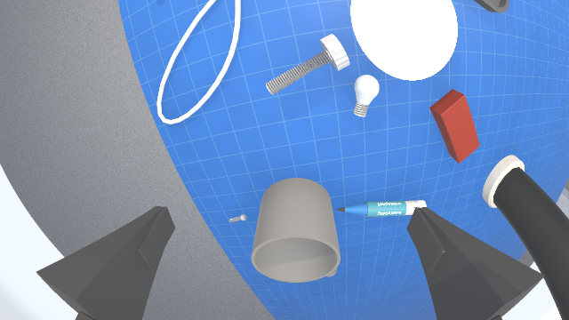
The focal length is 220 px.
which one closer to camera, the point at (335, 6) or the point at (269, 100)? the point at (335, 6)
Roughly how much farther back than the bowl seen at (405, 35) is the marker seen at (384, 208)? 0.085 meters
depth of the point at (291, 264) 0.227 meters
What's the as-the-crow-flies distance from the bolt seen at (313, 63) to the marker seen at (384, 208)? 0.179 meters
What depth would a depth sensor at the camera report for the bolt seen at (313, 63)? 0.158 meters
camera to the block seen at (455, 124) distance pls 0.169 meters
